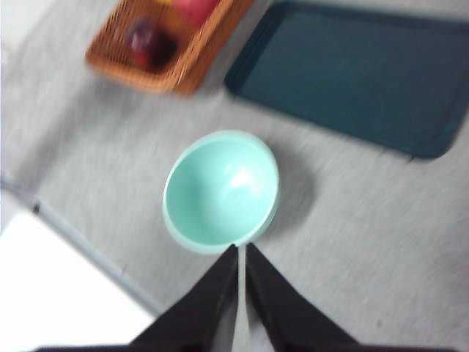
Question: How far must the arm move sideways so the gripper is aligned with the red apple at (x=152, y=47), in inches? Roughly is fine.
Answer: Approximately 5 in left.

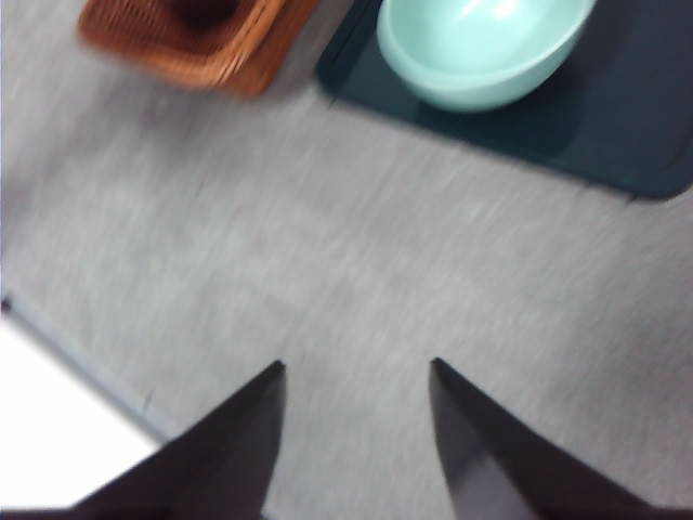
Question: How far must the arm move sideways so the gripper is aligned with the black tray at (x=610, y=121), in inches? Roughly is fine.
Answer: Approximately 6 in right.

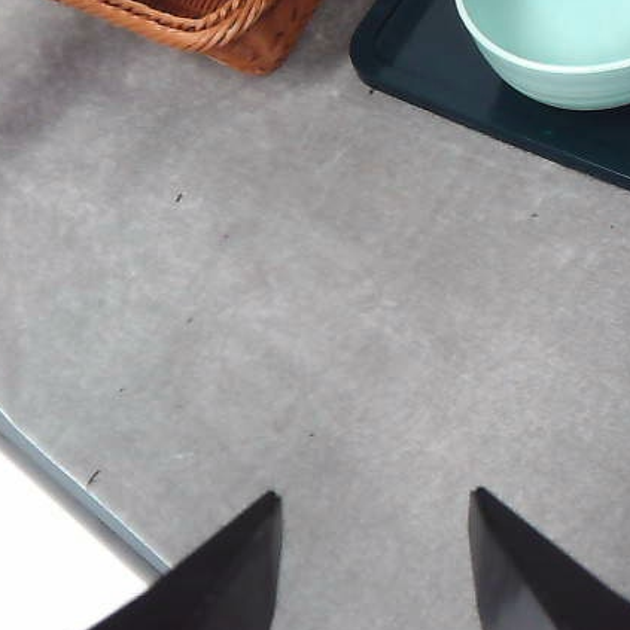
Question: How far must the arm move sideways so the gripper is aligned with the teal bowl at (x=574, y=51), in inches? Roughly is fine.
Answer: Approximately 4 in right.

